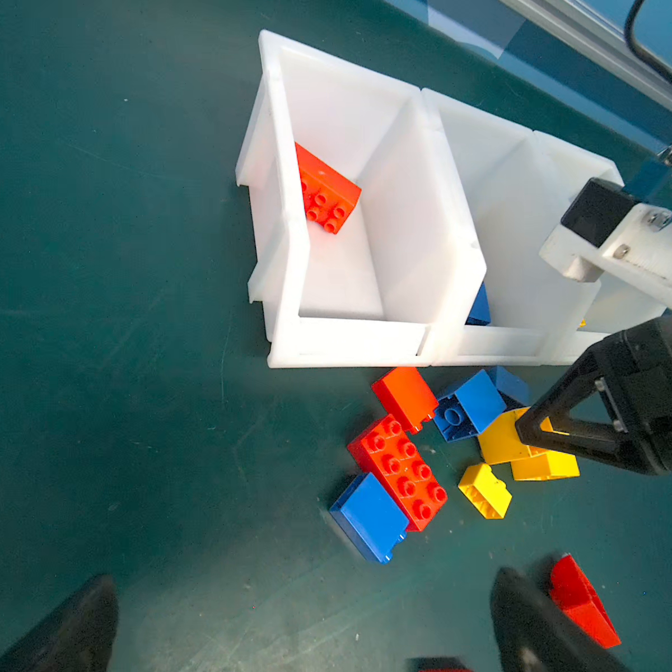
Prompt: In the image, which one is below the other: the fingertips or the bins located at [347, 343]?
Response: the fingertips

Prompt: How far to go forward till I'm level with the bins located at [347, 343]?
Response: 14.4 cm

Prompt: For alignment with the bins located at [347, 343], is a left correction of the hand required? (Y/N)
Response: N

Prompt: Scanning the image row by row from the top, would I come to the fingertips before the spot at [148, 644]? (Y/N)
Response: Y

